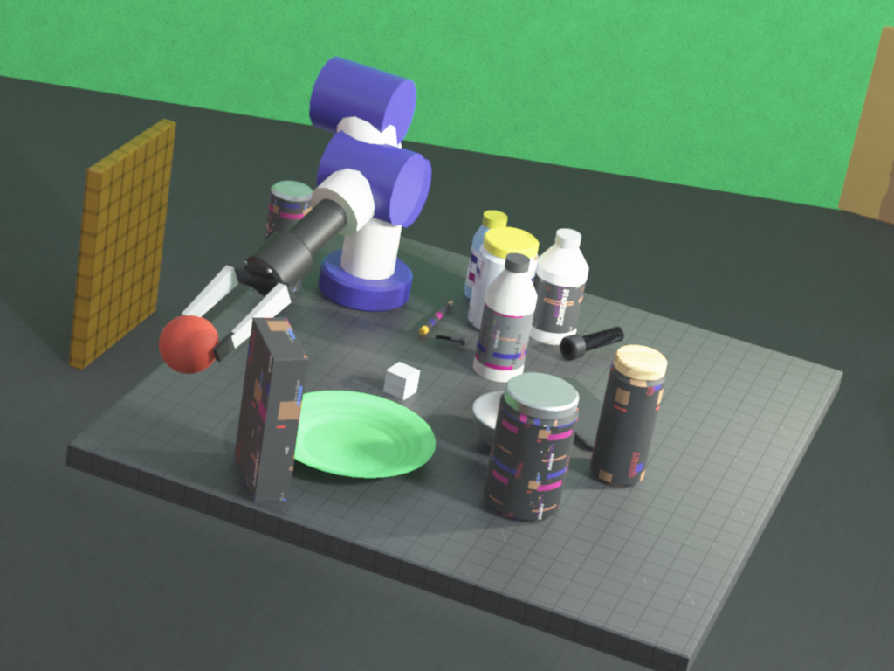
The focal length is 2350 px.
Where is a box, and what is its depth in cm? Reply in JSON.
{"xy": [271, 408], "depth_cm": 243.9}
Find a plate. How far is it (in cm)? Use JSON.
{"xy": [361, 435], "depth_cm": 264.1}
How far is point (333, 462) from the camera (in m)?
2.579
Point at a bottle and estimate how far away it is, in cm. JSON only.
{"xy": [505, 321], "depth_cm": 277.6}
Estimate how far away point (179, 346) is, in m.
2.520
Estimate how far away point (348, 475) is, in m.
2.526
